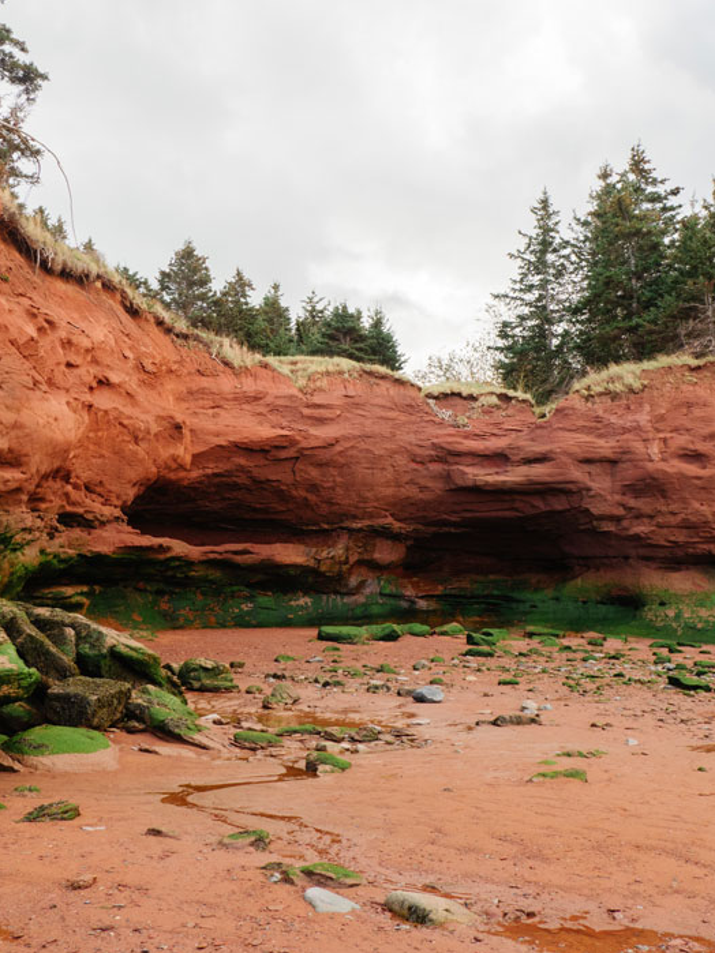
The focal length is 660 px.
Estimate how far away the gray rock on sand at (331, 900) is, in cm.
318.0
